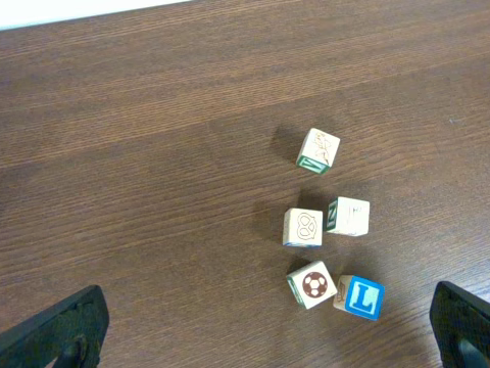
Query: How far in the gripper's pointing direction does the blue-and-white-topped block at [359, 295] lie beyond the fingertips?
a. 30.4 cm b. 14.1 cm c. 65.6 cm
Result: b
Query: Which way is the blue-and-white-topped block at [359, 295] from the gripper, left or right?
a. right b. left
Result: a
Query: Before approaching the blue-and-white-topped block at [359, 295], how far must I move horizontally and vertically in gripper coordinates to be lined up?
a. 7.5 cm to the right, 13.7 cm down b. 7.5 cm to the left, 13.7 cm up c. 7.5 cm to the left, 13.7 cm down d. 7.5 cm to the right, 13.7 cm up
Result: a
